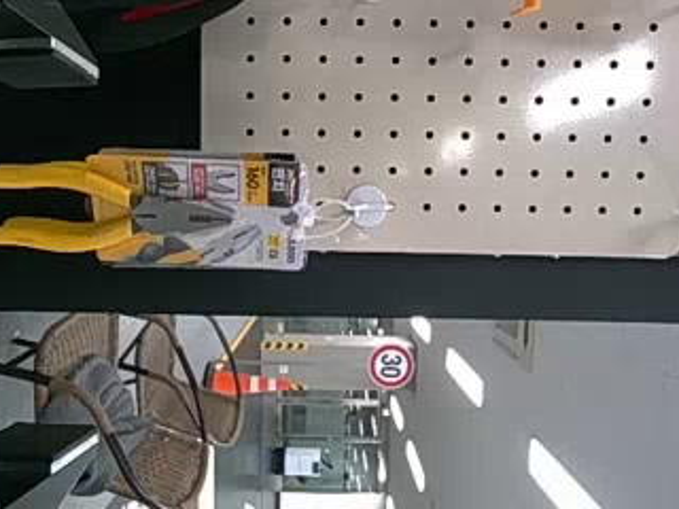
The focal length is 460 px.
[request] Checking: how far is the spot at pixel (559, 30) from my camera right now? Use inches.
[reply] approx. 14.6 in
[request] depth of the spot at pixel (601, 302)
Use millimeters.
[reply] approx. 433 mm
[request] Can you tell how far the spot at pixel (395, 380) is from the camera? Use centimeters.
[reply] approx. 474.5 cm
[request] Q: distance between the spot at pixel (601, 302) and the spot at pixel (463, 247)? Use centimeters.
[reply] approx. 15.5 cm
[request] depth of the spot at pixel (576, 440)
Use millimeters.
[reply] approx. 3154 mm
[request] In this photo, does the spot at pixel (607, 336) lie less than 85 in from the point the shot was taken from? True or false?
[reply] false
